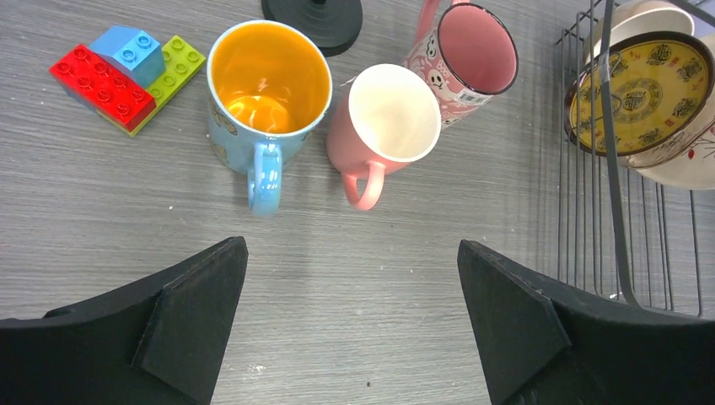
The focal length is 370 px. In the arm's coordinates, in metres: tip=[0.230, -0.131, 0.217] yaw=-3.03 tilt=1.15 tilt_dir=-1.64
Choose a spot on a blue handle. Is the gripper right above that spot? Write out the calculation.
Blue handle: at (266, 172)
Where the gripper would land: (270, 272)
Gap right in the image ~ -0.021 m
Gap up in the image ~ 0.062 m
Image right, in the arm's axes = (cos(yaw), sin(yaw)) = (cos(-3.03), sin(-3.03)) = (-0.994, -0.111)
Image up, in the arm's axes = (-sin(yaw), cos(yaw)) = (0.111, -0.994)
Move = gap right * image right + gap up * image up = -0.021 * (-0.994, -0.111) + 0.062 * (0.111, -0.994) = (0.028, -0.059) m
Target = tip + move = (0.230, -0.131) + (0.028, -0.059) = (0.258, -0.190) m
Distance to move = sqrt(0.028**2 + (-0.059)**2) = 0.065 m
Lined up (within 0.02 m)? 0.065 >= 0.02, so no
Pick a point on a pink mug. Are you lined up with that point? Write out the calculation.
Pink mug: at (383, 132)
Where the gripper would land: (270, 272)
Gap right in the image ~ 0.102 m
Gap up in the image ~ 0.141 m
Image right, in the arm's axes = (cos(yaw), sin(yaw)) = (cos(-3.03), sin(-3.03)) = (-0.994, -0.111)
Image up, in the arm's axes = (-sin(yaw), cos(yaw)) = (0.111, -0.994)
Move = gap right * image right + gap up * image up = 0.102 * (-0.994, -0.111) + 0.141 * (0.111, -0.994) = (-0.086, -0.151) m
Target = tip + move = (0.230, -0.131) + (-0.086, -0.151) = (0.144, -0.282) m
Distance to move = sqrt((-0.086)**2 + (-0.151)**2) = 0.174 m
Lined up (within 0.02 m)? 0.174 >= 0.02, so no
